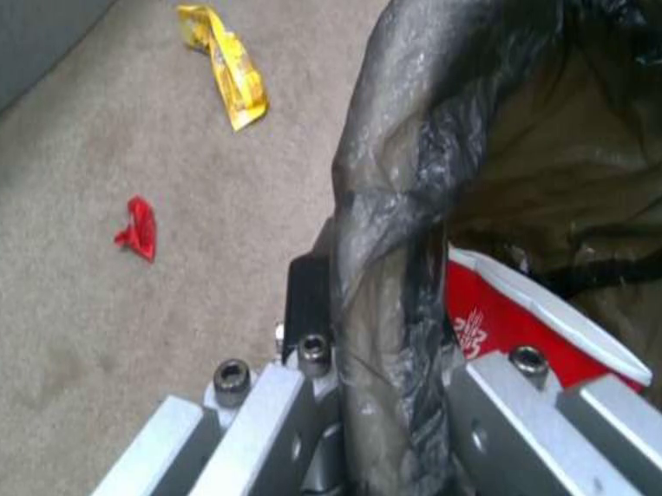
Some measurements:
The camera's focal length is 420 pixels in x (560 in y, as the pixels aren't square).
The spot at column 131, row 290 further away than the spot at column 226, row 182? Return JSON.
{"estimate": false}
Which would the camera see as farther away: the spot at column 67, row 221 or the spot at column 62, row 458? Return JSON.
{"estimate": "spot at column 67, row 221"}
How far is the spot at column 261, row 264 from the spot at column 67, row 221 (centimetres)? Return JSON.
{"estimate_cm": 23.7}
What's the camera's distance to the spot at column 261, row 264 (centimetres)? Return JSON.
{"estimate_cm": 52.9}
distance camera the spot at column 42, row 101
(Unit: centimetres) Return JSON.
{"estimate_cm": 57.4}
